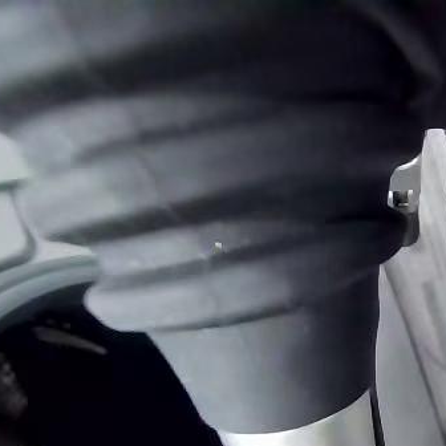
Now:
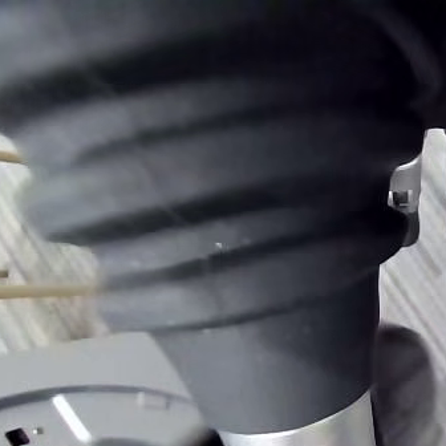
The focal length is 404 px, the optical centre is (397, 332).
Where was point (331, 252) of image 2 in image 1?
on the gripper
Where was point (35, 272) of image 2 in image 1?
hidden
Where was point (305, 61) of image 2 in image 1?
on the gripper
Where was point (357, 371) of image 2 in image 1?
on the gripper
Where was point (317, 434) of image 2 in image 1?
on the gripper
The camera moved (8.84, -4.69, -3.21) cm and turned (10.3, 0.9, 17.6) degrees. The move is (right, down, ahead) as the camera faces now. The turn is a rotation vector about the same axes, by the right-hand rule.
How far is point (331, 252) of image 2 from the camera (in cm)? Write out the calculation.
In image 1: it moves with the camera, so can't triangulate
Depth: about 5.6 cm
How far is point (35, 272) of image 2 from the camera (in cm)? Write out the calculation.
In image 1: hidden, so can't triangulate
Depth: about 100.2 cm
